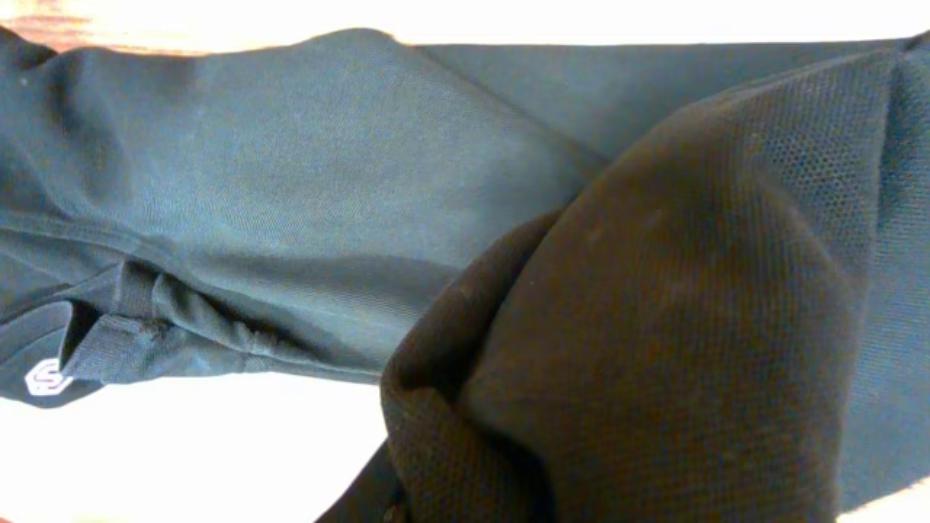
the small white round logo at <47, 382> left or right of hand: left
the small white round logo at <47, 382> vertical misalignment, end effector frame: 0.08 metres down
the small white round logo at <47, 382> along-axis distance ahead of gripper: 0.12 metres
